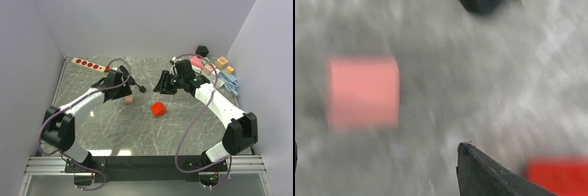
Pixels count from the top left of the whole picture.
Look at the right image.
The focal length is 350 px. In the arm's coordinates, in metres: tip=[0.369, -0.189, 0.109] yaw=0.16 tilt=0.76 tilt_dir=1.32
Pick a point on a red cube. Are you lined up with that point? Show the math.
Red cube: at (572, 182)
Going straight down, the gripper lands at: (340, 115)
Error right in the image: about 0.171 m
Error up in the image: about -0.059 m
Image right, in the arm's axes = (cos(yaw), sin(yaw)) = (cos(0.16), sin(0.16)) = (0.987, 0.159)
Image up, in the arm's axes = (-sin(yaw), cos(yaw)) = (-0.159, 0.987)
Move = error right * image right + error up * image up = 0.171 * (0.987, 0.159) + (-0.059) * (-0.159, 0.987) = (0.178, -0.031) m
Target = tip + move = (0.369, -0.189) + (0.178, -0.031) = (0.547, -0.220) m
Length of the move = sqrt(0.178^2 + (-0.031)^2) = 0.181 m
Lined up (within 0.02 m)? 0.181 >= 0.02, so no
